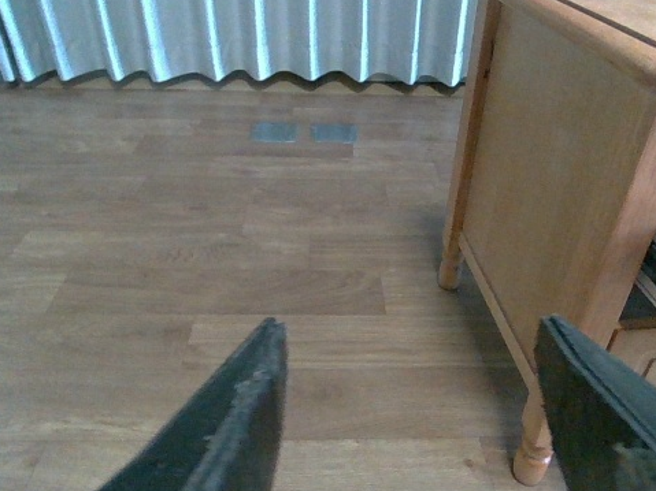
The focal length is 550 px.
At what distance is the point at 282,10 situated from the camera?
5.821 feet

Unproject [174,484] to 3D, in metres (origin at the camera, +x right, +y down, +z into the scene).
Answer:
(-0.017, 0.027, 0.062)

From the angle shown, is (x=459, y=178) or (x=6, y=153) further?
(x=6, y=153)

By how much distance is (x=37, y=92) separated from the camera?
1.872 metres

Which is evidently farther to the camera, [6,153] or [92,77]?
[92,77]

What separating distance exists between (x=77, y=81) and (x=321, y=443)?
68.42 inches

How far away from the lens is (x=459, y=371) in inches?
31.96

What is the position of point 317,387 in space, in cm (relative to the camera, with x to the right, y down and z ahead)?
(-1.5, 20.4, 79.2)

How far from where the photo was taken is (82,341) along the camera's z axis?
2.874 feet

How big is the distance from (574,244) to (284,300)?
0.560 m

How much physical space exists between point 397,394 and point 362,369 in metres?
0.067

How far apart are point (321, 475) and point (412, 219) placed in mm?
642

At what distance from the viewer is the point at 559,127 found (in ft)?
1.650

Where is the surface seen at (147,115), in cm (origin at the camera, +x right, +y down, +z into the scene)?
(-55.6, -40.2, 169.6)

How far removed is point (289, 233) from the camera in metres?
1.137

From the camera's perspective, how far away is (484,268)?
0.783 m

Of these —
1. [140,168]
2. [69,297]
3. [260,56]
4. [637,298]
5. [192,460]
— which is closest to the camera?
[192,460]

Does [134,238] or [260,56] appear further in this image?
[260,56]

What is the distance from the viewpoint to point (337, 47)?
186.5 cm

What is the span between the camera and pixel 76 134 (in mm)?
1571

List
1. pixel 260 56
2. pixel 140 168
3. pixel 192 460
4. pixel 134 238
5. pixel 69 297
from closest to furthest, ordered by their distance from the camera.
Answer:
pixel 192 460, pixel 69 297, pixel 134 238, pixel 140 168, pixel 260 56

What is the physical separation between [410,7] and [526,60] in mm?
1345

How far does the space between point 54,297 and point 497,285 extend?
742mm
